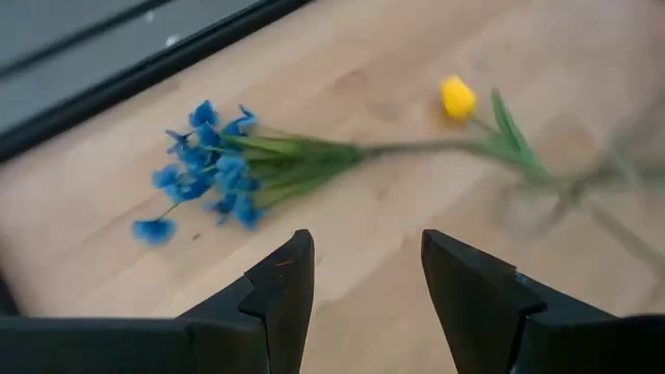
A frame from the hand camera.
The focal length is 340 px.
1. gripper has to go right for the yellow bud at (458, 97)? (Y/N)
Y.
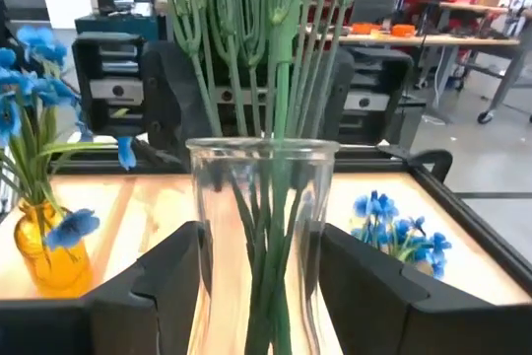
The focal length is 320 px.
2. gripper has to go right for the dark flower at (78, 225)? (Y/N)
N.
